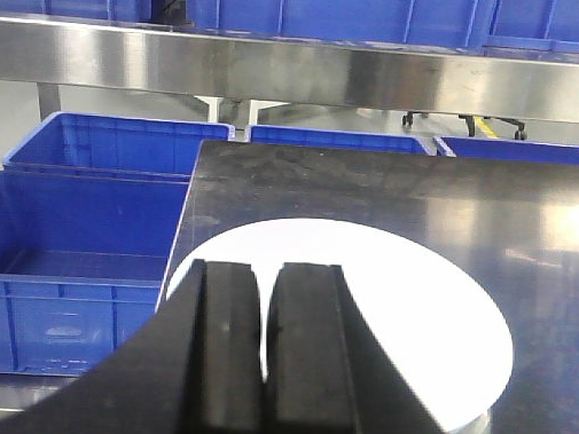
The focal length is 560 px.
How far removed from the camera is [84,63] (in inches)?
20.98

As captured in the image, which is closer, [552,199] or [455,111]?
[552,199]

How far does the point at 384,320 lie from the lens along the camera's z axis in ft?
1.167

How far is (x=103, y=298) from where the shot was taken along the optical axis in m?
0.761

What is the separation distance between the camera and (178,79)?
546mm

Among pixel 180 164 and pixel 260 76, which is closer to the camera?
pixel 260 76

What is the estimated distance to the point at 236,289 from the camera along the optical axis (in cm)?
10.7

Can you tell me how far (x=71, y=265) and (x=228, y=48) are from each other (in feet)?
2.234

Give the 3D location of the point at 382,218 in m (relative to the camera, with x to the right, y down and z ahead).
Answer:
(0.075, 0.000, 0.469)

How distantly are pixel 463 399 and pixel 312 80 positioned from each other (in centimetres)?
35.3

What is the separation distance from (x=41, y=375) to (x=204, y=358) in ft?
2.720

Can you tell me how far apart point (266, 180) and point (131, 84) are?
171 mm

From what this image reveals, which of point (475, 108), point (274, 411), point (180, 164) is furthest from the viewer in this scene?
point (180, 164)

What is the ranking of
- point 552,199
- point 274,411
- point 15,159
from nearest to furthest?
point 274,411 < point 552,199 < point 15,159

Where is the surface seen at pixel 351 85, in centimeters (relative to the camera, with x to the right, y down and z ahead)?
(6.1, -13.0, 55.7)

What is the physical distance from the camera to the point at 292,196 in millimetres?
486

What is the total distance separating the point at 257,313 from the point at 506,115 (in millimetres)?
540

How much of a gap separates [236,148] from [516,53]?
0.325 meters

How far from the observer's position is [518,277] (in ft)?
1.350

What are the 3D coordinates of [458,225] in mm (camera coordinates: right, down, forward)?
(136, 6, 472)

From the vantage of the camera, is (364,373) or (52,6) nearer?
(364,373)

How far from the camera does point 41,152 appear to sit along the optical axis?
4.033 feet

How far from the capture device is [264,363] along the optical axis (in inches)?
3.61
